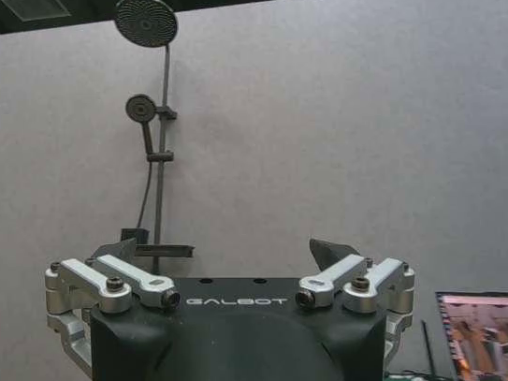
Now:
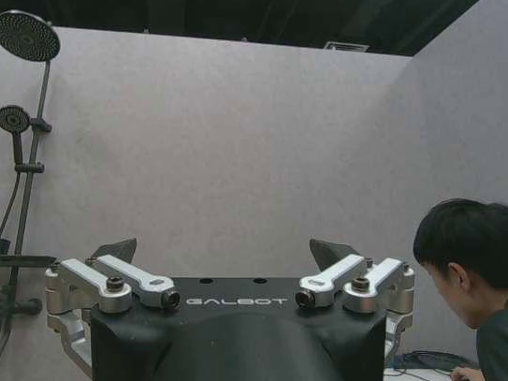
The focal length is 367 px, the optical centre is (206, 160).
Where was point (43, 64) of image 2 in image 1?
[163, 50]
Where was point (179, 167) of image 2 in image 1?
[315, 142]
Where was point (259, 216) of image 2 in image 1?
[423, 194]
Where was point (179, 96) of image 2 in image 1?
[307, 63]
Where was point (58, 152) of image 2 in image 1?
[185, 138]
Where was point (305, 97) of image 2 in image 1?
[473, 40]
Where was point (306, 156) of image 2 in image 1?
[482, 114]
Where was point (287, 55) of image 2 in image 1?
out of view
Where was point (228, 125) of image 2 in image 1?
[371, 88]
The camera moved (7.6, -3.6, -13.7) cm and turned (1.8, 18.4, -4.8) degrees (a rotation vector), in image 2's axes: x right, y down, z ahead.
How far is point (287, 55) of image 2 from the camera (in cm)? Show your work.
Same point in image 1: out of view, so can't triangulate
Depth ≈ 182.1 cm
